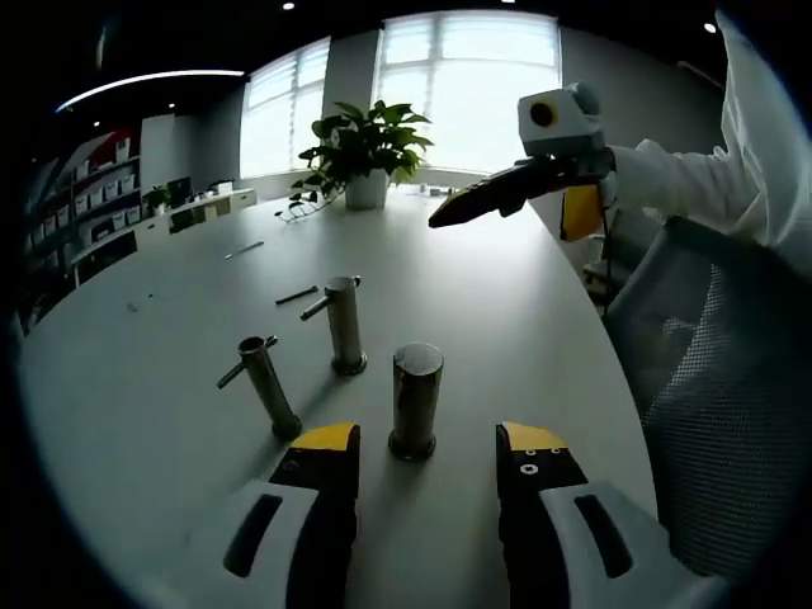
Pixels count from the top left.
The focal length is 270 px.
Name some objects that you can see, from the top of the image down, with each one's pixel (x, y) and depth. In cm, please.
- green potted plant: [358, 152], 65.3 cm
- metal cylinder: [253, 353], 9.7 cm
- metal cylinder: [349, 358], 17.5 cm
- metal cylinder: [418, 367], 9.7 cm

